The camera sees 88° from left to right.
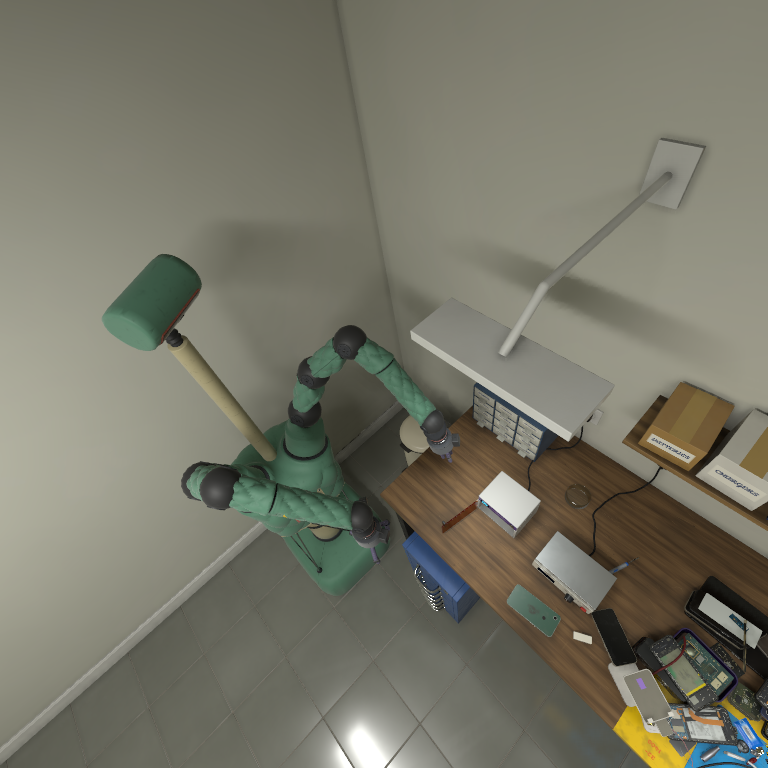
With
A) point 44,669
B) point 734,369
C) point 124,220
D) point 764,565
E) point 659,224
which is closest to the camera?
point 659,224

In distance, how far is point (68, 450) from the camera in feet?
4.242

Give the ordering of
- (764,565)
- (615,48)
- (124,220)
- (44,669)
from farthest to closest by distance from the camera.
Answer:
1. (44,669)
2. (764,565)
3. (124,220)
4. (615,48)

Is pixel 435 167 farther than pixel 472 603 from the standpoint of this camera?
No

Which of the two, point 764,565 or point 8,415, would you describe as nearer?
point 8,415

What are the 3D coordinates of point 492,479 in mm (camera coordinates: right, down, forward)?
(413, 364, 1518)

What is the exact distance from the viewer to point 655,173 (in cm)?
80.7

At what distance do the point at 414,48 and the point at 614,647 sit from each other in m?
1.743

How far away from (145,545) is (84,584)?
0.242m

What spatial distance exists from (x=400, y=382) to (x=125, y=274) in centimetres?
84.2

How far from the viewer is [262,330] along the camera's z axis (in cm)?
156.7

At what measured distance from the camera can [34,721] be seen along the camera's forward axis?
1847mm

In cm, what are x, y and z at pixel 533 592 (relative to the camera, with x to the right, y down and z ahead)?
(47.8, 66.7, 127.6)

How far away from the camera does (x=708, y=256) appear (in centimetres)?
84.0

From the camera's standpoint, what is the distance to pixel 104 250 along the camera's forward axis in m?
1.071

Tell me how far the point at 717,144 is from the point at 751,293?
31.0 centimetres

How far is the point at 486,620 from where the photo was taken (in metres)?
1.886

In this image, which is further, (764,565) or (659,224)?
(764,565)

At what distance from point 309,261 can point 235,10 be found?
0.721 metres

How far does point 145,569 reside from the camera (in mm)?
1831

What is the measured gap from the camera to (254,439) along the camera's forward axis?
1.351m

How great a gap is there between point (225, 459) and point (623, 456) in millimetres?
1628

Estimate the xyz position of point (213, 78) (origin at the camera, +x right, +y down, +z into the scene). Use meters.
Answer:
(-0.442, -0.793, 1.034)
